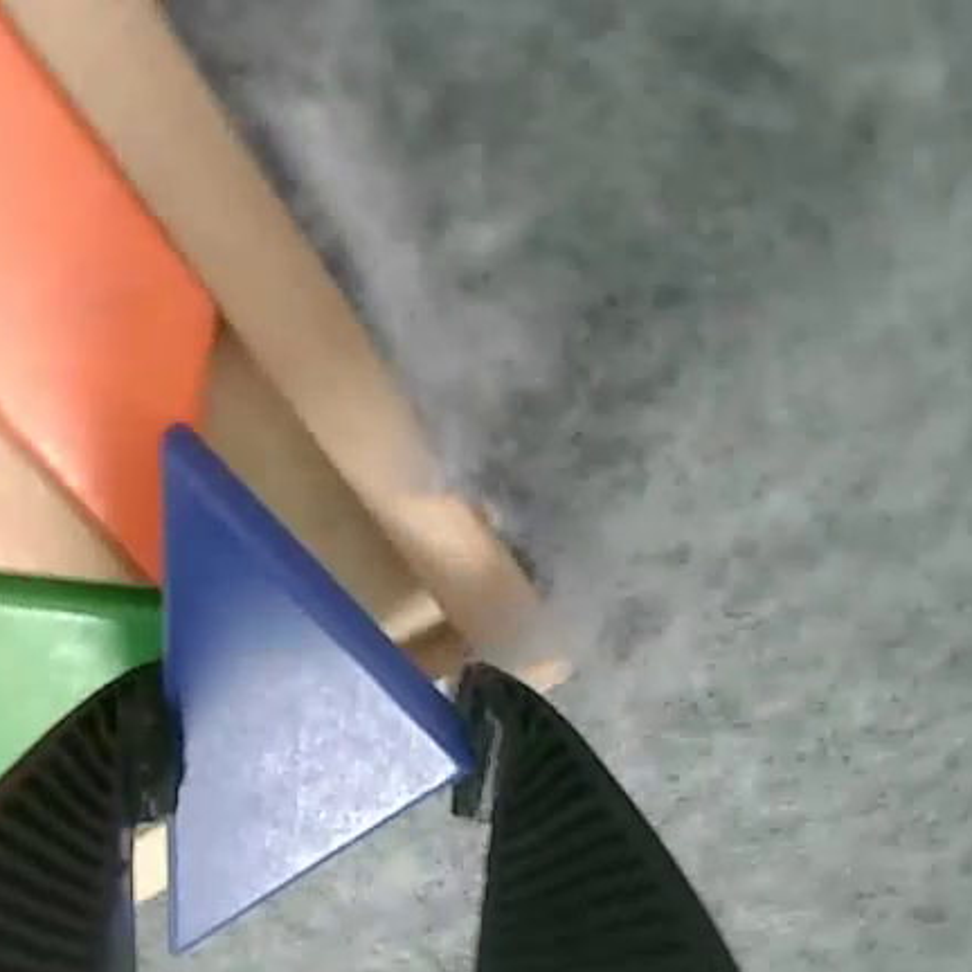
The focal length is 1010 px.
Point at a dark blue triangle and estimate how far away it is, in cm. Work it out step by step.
Location: (316, 730)
Opposite edges: (167, 688), (431, 684)
Apparent size = sqrt((431 - 167)^2 + (688 - 684)^2) = 264 px
True size: about 2.8 cm
Depth = focal length * true size / apparent size = 1010 * 2.8 / 264 = 10.7 cm
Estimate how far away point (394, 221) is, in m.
0.109
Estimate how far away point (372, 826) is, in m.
0.113
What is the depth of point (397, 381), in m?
0.119
